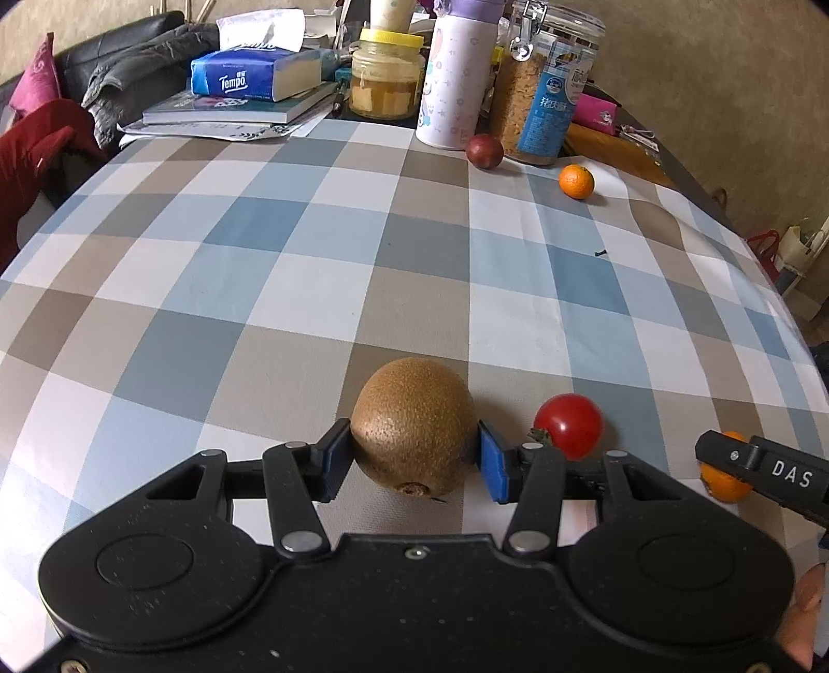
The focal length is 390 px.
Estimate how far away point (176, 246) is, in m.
0.234
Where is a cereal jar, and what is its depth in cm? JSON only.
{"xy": [554, 40], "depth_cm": 27.1}
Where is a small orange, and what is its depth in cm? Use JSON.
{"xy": [576, 183], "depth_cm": 34.1}
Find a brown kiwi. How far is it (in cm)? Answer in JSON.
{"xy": [413, 419], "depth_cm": 12.7}
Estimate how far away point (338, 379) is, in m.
0.191
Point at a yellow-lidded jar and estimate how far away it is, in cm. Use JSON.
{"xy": [387, 64], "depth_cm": 35.2}
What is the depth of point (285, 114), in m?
0.362
